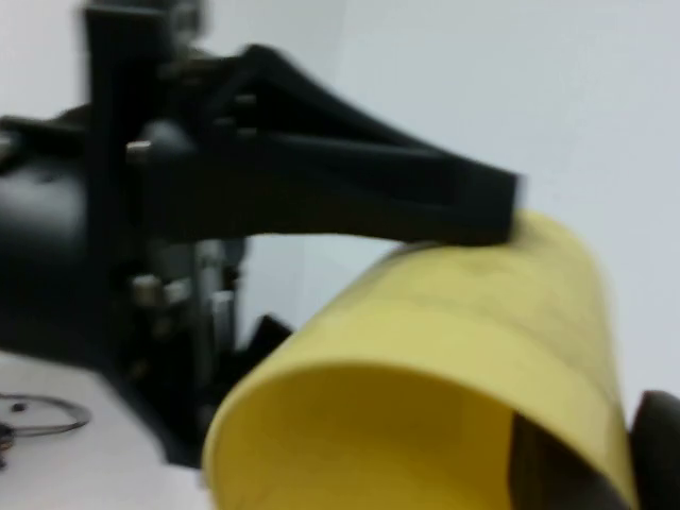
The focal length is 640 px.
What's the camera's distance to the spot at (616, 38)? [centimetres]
It's about 58.9 centimetres away.
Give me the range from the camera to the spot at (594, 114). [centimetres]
Its depth is about 60.6 centimetres.
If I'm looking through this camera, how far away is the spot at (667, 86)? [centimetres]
The spot at (667, 86) sits about 56.9 centimetres away.
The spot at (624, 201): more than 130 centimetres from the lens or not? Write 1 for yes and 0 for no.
0
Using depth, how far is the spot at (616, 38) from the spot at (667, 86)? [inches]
The distance is about 2.5 inches.
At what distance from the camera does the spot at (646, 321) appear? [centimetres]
Roughly 59.5 centimetres.
